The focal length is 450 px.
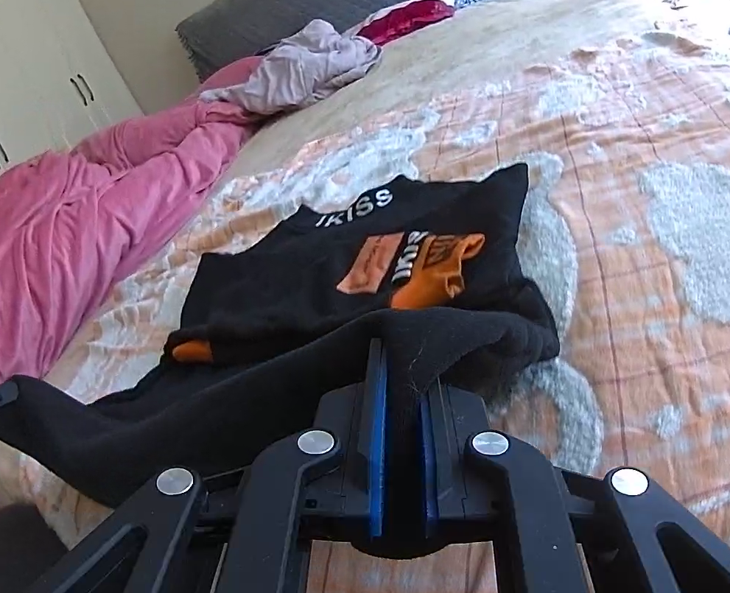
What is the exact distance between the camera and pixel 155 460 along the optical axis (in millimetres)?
190

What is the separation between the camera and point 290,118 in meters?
1.260

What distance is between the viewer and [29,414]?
0.239m

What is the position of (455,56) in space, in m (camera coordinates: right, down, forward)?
(0.207, -0.559, 0.936)

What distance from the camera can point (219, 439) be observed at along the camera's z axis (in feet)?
0.602

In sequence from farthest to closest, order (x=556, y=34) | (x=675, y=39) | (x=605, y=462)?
(x=556, y=34) → (x=675, y=39) → (x=605, y=462)

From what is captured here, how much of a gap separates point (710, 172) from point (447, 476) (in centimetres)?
35.1

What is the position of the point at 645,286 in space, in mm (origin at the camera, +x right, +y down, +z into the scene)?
(173, -2, 241)

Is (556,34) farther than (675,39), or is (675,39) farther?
(556,34)

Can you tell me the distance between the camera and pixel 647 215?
0.282 m

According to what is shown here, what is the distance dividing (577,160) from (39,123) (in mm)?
2803

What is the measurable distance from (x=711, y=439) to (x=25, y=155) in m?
2.843

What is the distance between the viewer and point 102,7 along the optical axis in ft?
7.394

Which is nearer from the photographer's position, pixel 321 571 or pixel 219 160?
pixel 321 571

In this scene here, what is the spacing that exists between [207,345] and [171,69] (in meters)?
2.800

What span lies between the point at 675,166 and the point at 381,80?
921 millimetres

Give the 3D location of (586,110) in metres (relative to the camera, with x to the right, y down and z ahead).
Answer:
(0.253, -0.209, 0.440)

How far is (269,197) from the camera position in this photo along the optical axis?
2.331 feet

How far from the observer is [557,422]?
0.719ft

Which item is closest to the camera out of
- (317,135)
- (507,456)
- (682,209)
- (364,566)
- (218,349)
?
(507,456)

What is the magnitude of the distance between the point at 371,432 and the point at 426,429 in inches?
0.44

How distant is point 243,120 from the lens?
130.5 centimetres

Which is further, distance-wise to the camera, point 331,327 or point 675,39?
point 675,39
